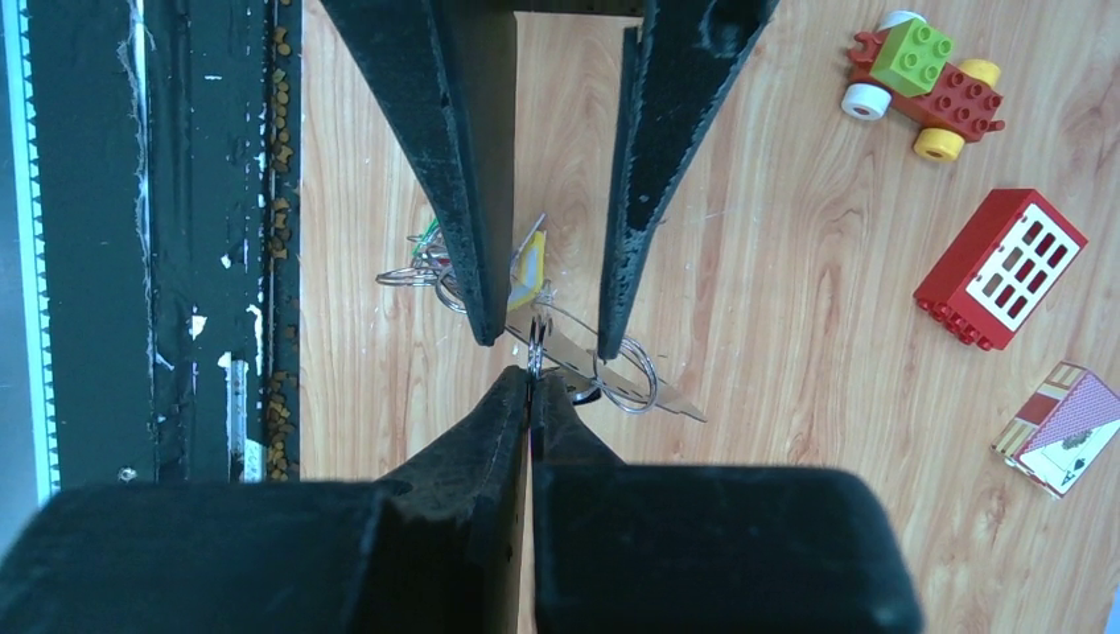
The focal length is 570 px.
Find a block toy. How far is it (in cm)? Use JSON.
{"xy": [1016, 245], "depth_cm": 38.5}
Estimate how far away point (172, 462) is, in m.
0.357
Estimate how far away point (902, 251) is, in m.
0.410
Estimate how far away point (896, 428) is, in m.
0.440
